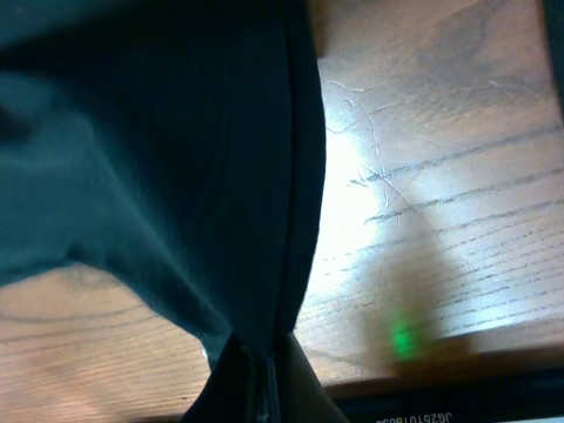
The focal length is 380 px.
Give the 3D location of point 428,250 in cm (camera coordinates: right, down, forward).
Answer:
(7.1, 1.9, 19.1)

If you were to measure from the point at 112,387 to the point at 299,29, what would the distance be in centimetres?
30.5

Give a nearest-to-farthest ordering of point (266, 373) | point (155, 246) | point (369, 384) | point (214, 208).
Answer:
point (266, 373)
point (214, 208)
point (155, 246)
point (369, 384)

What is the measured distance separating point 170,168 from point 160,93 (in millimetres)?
34

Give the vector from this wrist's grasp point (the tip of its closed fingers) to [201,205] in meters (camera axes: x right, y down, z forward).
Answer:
(-0.032, -0.038, 0.085)

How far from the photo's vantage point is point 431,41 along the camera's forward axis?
13.9cm

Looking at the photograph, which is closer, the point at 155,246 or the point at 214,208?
the point at 214,208

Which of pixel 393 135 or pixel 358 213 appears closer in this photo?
pixel 393 135

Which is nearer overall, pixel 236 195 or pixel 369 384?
pixel 236 195

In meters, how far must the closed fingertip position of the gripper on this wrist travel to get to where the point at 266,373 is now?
0.03

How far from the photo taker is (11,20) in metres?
0.15

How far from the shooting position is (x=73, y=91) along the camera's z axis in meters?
0.16

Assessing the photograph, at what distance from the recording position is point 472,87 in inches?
5.75

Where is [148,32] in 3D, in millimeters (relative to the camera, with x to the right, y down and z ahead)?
(-52, -70, 144)

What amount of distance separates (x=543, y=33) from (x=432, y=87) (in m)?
0.04

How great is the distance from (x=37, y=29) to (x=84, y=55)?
20 mm

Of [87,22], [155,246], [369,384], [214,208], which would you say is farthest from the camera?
[369,384]

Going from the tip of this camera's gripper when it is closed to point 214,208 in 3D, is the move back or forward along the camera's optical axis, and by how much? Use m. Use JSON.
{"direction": "forward", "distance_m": 0.084}

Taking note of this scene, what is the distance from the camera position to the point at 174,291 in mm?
223

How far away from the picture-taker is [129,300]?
24.0 cm

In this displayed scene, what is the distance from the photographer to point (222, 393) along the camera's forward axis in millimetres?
62

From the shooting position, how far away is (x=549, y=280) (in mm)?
193

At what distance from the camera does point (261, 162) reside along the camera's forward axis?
0.17 m

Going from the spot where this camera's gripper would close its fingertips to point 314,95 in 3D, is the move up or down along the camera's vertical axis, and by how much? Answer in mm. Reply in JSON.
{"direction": "up", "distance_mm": 80}

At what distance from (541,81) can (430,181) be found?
5.2cm

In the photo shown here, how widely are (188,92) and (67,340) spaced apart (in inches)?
8.85

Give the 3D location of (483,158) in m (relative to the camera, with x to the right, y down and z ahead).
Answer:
(0.082, -0.022, 0.161)
